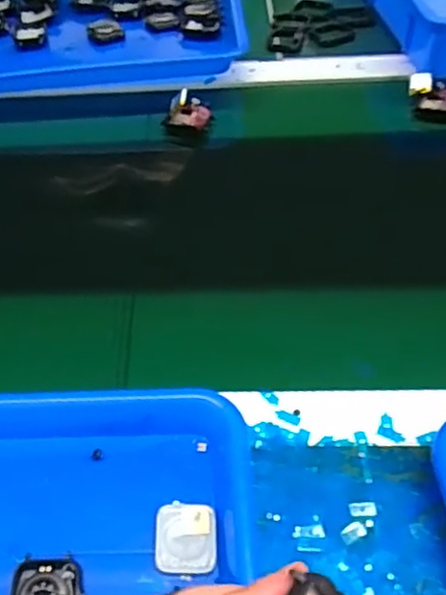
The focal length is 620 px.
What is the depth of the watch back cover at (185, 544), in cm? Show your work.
Edges: (185, 503), (185, 577)
True size ~ 4.1 cm
Apparent size = 577 - 503 = 74 px
Distance from the camera = focal length * true size / apparent size = 620 * 4.1 / 74 = 34.4 cm
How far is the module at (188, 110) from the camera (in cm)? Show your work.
Edges: (170, 105), (211, 120)
True size ~ 4.3 cm
Apparent size = sqrt((211 - 170)**2 + (120 - 105)**2) = 44 px
Distance from the camera = focal length * true size / apparent size = 620 * 4.3 / 44 = 60.6 cm
